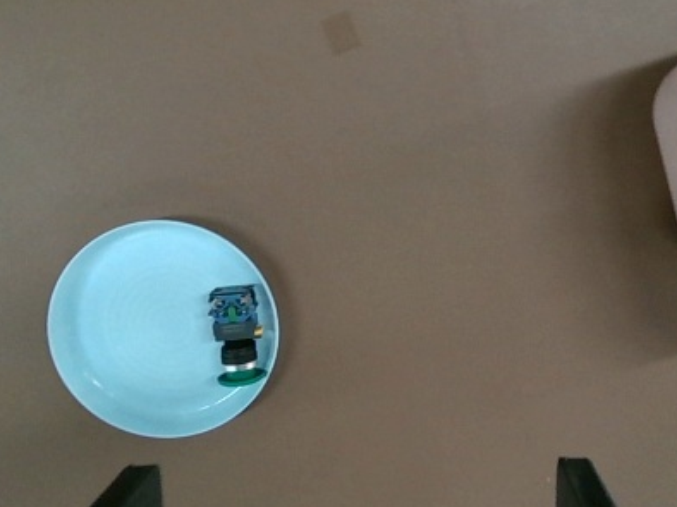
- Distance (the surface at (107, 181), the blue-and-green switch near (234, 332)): 6.3 inches
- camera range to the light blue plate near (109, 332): 22.8 inches
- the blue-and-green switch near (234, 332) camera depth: 21.5 inches
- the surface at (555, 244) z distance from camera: 21.8 inches
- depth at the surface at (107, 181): 21.9 inches
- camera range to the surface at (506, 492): 23.6 inches
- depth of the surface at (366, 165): 21.5 inches
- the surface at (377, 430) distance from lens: 23.3 inches
